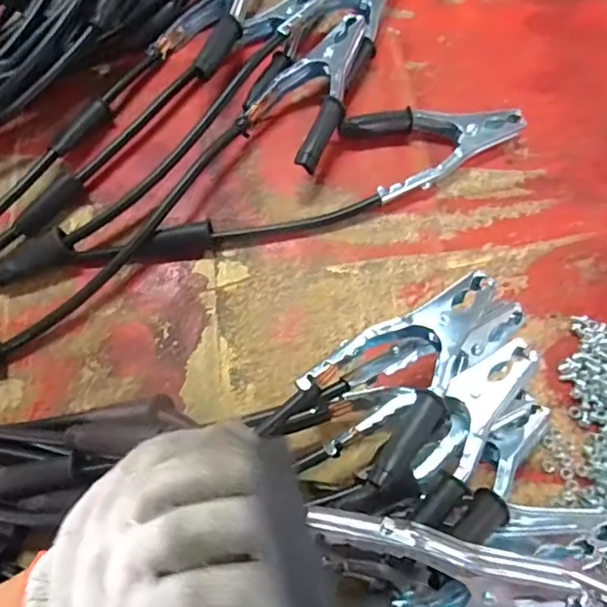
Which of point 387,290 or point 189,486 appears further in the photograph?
point 387,290

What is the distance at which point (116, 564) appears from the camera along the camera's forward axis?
0.218 metres

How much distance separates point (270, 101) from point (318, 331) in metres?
0.208

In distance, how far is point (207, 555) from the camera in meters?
0.210

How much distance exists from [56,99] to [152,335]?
242 millimetres

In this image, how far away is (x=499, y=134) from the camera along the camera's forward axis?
1.444 feet

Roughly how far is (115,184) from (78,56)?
0.124 metres

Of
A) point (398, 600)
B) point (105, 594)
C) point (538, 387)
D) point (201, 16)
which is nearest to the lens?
point (105, 594)

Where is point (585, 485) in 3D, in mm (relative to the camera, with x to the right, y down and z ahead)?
(188, 121, 361)

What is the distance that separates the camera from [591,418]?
0.376 meters

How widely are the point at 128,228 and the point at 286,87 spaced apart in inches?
7.10

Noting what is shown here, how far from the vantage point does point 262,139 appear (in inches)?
18.27

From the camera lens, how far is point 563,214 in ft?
1.427

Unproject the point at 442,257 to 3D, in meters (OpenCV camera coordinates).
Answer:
(0.109, -0.036, 0.423)

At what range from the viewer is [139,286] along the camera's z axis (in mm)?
417

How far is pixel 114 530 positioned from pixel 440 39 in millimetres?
483

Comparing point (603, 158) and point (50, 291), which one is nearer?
point (50, 291)

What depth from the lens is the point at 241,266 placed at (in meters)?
0.421

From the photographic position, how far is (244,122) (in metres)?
0.439

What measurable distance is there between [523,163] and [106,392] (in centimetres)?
38.0

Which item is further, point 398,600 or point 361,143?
point 361,143

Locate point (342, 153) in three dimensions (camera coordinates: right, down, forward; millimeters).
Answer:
(32, -127, 457)

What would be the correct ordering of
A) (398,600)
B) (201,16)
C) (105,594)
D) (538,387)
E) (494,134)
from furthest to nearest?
(201,16)
(494,134)
(538,387)
(398,600)
(105,594)
